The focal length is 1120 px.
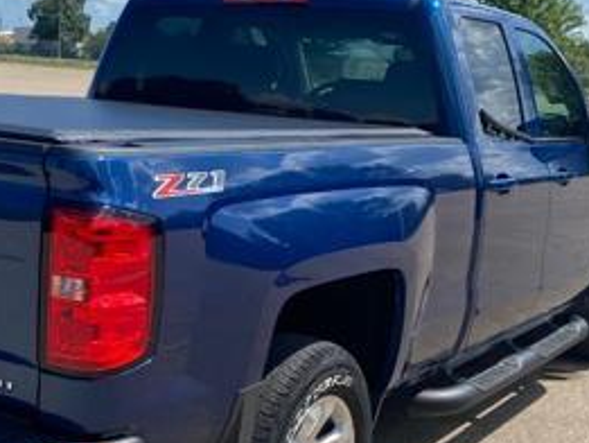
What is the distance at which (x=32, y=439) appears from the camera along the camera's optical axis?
2.65m

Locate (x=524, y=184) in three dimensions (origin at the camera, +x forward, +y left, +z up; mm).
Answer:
(4894, -960, 152)

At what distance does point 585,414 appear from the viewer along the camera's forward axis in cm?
601

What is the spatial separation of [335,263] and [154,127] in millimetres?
678

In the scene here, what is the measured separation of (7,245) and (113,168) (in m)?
0.32

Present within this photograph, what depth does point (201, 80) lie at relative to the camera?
5008 mm

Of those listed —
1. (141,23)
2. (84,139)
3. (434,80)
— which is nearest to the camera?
(84,139)

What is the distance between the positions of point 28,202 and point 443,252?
1.96 m

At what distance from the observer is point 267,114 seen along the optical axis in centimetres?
479

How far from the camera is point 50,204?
8.49 ft

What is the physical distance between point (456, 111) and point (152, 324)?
207 centimetres

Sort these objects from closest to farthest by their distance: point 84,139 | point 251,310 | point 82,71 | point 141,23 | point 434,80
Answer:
point 84,139 < point 251,310 < point 434,80 < point 141,23 < point 82,71

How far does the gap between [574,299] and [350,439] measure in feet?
9.69

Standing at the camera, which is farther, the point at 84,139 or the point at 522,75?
the point at 522,75

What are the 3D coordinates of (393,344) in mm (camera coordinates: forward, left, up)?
(3962, -343, -430)

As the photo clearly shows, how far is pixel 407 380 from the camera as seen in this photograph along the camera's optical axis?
4272mm

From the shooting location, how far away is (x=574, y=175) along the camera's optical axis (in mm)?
5605

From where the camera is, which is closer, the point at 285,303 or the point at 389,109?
the point at 285,303

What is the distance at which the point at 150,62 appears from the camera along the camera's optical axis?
5.21m

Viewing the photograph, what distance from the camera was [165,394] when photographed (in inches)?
111

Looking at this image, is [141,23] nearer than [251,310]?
No

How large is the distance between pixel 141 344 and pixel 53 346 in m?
0.22

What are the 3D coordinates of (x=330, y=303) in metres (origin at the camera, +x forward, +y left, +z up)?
(3.87, -0.12, -0.28)
